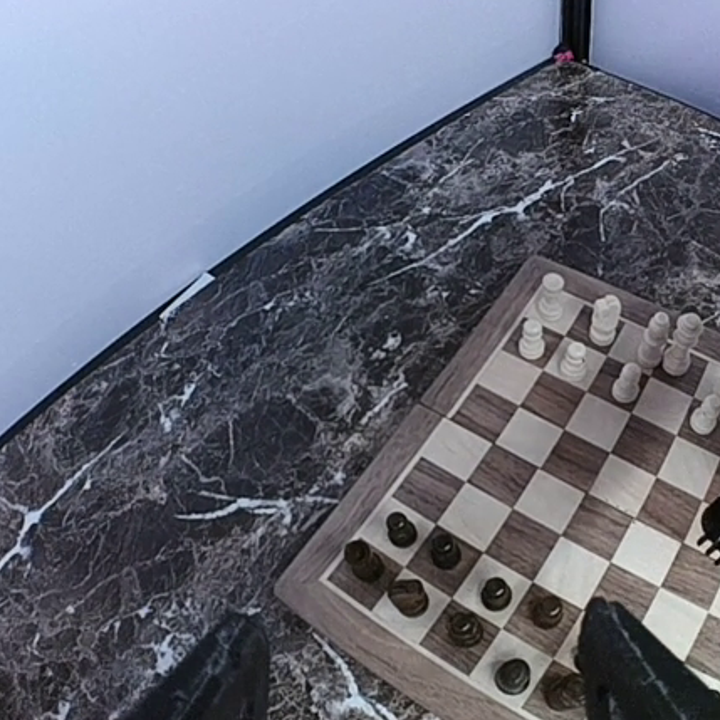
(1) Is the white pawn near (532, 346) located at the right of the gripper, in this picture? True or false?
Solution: true
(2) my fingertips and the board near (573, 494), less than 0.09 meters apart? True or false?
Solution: false
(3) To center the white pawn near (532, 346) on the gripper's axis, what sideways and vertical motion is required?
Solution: right 0.071 meters, down 0.063 meters
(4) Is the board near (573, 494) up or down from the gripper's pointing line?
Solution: down
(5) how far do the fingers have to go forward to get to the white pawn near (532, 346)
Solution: approx. 0.256 meters
